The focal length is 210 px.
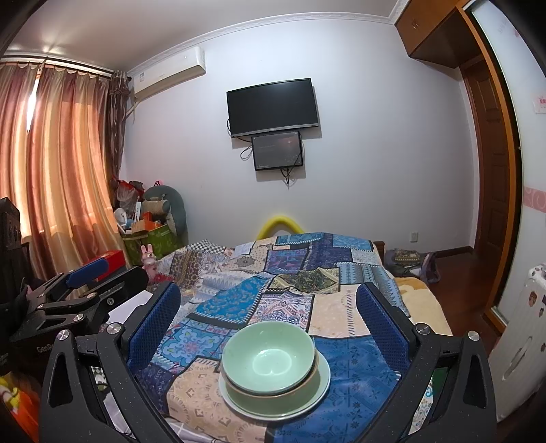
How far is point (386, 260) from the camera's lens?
1.524 meters

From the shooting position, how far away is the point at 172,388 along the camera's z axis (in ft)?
0.915

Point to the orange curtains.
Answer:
(57, 169)

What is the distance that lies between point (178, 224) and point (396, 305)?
68.92 inches

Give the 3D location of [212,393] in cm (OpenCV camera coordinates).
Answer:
(-9.6, 29.1, 27.3)

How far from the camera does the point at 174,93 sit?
1.629 meters

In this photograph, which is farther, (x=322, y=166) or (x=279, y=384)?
(x=322, y=166)

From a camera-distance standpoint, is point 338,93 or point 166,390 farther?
point 338,93

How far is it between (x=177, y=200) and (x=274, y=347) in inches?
68.77

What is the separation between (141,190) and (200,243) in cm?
114.1

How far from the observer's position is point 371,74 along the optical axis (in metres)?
1.293

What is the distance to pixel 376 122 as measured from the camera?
141.0 cm

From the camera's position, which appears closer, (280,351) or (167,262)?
(280,351)

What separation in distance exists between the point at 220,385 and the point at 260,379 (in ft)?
0.251

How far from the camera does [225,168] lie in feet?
5.707

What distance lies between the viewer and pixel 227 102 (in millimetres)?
1510

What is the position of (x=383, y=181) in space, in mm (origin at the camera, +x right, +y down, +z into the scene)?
(963, -374, 1529)

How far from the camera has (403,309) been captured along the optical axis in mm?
395
